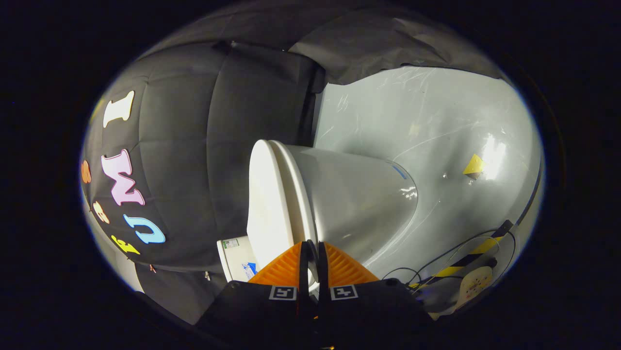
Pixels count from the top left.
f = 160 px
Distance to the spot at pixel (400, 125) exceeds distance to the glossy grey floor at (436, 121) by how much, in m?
about 0.096 m
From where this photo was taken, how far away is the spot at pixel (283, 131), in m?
about 0.752 m
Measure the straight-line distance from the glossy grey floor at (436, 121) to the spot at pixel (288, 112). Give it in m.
about 0.644 m
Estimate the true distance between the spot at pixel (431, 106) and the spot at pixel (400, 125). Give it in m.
about 0.111 m
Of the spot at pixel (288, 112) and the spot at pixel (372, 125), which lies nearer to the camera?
the spot at pixel (372, 125)
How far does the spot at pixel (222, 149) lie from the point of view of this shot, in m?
about 0.623 m
